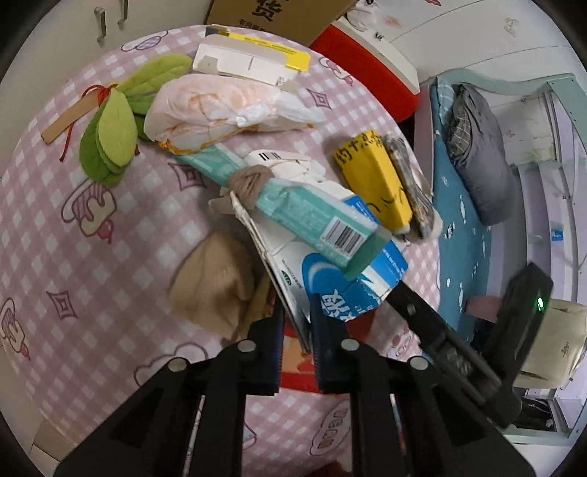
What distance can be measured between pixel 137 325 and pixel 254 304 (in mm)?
90

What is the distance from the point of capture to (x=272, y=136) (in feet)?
0.59

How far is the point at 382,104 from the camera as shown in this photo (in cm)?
113.5

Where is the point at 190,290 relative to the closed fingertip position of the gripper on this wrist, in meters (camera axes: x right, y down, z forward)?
(-0.066, -0.006, 0.000)

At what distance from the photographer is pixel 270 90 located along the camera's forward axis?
13.3 cm

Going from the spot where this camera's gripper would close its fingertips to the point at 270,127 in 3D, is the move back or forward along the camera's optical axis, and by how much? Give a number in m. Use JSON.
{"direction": "forward", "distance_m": 0.025}

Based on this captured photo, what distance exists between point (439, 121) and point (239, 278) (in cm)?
142.7

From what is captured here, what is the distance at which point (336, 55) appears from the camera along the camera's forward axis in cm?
88.4

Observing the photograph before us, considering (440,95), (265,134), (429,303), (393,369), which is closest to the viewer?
(393,369)

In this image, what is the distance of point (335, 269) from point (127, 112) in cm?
17.6

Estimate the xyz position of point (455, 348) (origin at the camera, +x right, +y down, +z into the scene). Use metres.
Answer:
(0.095, 0.061, 0.099)

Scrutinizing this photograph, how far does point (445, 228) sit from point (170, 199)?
3.591 feet

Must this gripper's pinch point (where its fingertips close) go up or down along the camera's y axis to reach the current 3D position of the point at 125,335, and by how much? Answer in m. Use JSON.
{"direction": "down", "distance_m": 0.031}

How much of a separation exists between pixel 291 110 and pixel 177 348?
0.20 metres

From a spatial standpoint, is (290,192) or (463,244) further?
(463,244)

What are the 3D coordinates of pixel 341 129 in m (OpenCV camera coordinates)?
(0.049, -0.124, 0.217)

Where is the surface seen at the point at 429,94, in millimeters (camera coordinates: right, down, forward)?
(878, -989, 1038)

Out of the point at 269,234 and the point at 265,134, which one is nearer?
the point at 269,234

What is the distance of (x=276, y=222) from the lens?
0.11 m

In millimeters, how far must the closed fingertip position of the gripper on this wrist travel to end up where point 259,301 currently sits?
24

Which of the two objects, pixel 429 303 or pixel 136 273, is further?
pixel 429 303

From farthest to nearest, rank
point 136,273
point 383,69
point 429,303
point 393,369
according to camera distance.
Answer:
point 383,69 > point 429,303 > point 136,273 > point 393,369

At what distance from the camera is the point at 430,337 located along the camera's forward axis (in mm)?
110

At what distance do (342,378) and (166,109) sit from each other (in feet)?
0.53

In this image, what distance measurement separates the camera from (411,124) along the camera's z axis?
1.26 m

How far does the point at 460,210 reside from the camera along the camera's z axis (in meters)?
1.02

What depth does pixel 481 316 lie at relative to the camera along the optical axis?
0.89 metres
